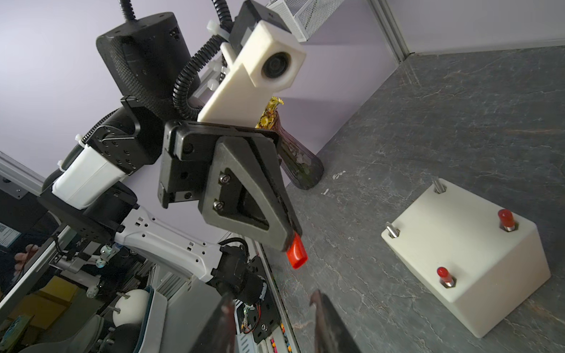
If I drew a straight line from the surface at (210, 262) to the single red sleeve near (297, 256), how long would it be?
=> about 397 millimeters
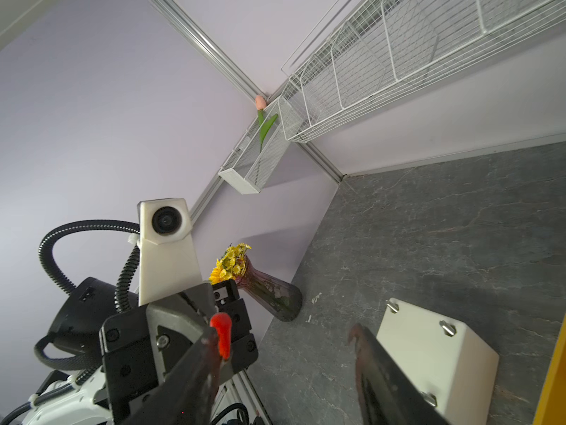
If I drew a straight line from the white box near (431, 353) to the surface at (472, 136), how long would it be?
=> about 463 millimeters
